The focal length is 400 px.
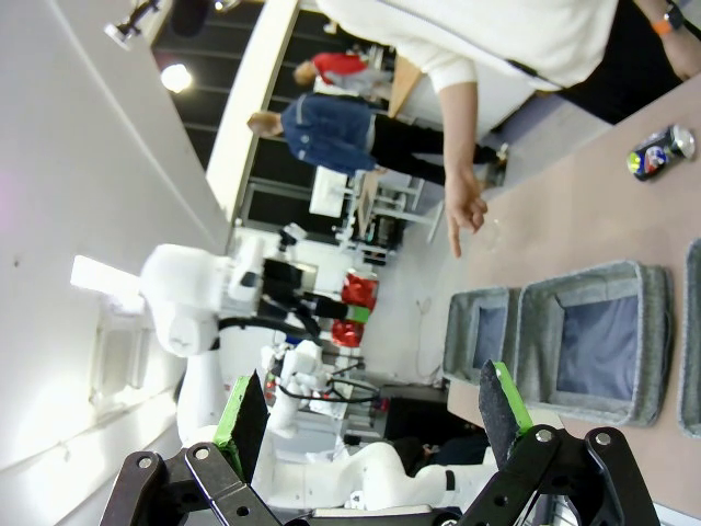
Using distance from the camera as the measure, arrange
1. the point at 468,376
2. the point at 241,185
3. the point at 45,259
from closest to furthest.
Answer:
1. the point at 468,376
2. the point at 45,259
3. the point at 241,185

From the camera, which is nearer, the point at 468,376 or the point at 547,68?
the point at 547,68

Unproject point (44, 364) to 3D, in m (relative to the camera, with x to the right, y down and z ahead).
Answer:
(-1.608, 0.488, 1.660)

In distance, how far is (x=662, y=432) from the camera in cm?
38.8

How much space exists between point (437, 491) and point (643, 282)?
2.203 ft

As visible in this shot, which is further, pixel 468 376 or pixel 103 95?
pixel 103 95

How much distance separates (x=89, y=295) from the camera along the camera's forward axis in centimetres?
214.1

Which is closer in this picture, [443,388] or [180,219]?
[443,388]

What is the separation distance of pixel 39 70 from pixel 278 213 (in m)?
5.061

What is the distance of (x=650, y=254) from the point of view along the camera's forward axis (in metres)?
0.484

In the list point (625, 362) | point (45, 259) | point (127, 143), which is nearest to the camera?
point (625, 362)

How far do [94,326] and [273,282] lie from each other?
2.286 m

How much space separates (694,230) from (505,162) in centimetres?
266.2

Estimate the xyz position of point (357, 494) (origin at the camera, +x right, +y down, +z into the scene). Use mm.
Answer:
(21, 517, 841)

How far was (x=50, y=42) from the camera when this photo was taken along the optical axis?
4.002ft

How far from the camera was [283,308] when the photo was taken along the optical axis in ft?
1.960

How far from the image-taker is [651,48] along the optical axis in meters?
0.491

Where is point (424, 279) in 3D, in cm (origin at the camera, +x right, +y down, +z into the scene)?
(77.4, 8.1, 407.9)

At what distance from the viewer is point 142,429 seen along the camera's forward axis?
3129 millimetres

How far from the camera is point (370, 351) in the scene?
226.15 inches

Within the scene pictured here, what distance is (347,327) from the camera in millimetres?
642

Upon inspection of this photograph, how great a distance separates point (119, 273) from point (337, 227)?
4001mm

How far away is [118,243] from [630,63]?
2881mm
